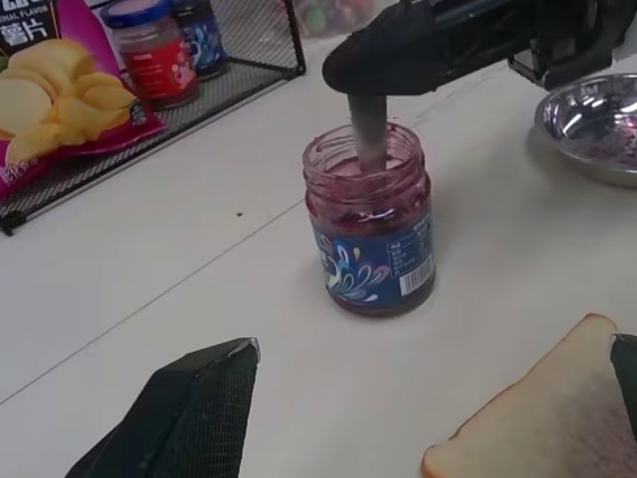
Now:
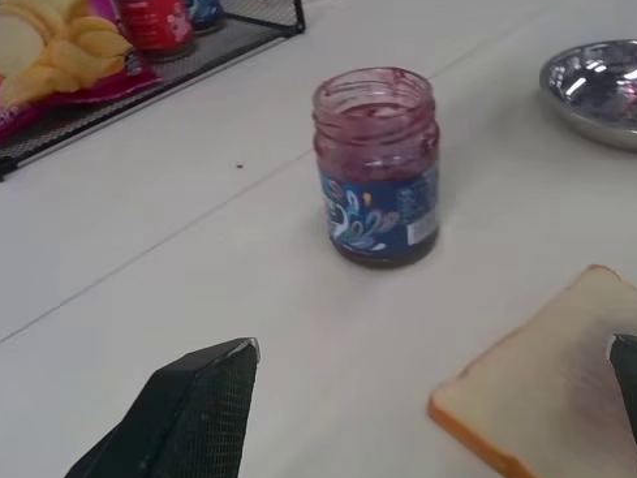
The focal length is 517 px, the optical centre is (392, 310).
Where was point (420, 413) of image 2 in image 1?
[412, 475]
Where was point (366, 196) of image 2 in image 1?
[356, 250]
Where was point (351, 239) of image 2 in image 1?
[344, 290]
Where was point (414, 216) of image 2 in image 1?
[406, 268]
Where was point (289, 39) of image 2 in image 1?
[291, 81]
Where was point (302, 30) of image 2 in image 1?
[303, 72]
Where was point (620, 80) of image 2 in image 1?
[618, 113]
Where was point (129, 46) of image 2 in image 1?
[134, 98]
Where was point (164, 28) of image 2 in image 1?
[169, 76]
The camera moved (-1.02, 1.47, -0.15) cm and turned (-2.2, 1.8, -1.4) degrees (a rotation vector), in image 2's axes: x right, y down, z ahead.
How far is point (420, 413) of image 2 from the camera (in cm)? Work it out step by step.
Same point in image 1: (412, 475)
Lens distortion: small
With the camera's turn undone = (412, 475) rotated by (2.2, -1.8, 1.4) degrees = (392, 454)
Disparity in y = 454 − 413 = 41 px
Pixels from centre = 454 − 310 = 144 px
Depth = (focal length × move down − pixels from centre × move ahead) / disparity = (517 × 1.47 − 144 × (-0.15)) / 41 = (759.99 − (-21.6)) / 41 = 781.59 / 41 = 19.1 cm
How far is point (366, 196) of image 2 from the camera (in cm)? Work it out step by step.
Same point in image 1: (356, 250)
Lens distortion: small
With the camera's turn undone = (356, 250) rotated by (2.2, -1.8, 1.4) degrees = (341, 229)
Disparity in y = 229 − 196 = 33 px
Pixels from centre = 229 − 310 = -81 px
Depth = (focal length × move down − pixels from centre × move ahead) / disparity = (517 × 1.47 − (-81) × (-0.15)) / 33 = (759.99 − 12.15) / 33 = 747.84 / 33 = 22.7 cm
